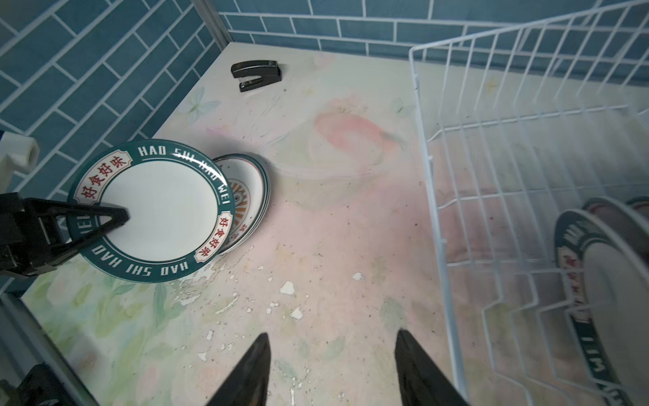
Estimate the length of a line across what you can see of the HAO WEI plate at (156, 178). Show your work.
Real size ≈ 17.3 cm
Edge pixels: (137, 142), (170, 279)
Apparent size = √((170 − 137)² + (279 − 142)²) = 141 px
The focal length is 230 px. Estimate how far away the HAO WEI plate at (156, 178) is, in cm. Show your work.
Distance = focal length × real size / apparent size = 230 × 17.3 / 141 = 28.2 cm
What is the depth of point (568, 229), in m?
0.209
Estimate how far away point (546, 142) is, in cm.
32.6
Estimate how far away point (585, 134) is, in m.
0.318
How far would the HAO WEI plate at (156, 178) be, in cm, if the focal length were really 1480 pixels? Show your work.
Distance = focal length × real size / apparent size = 1480 × 17.3 / 141 = 181.6 cm
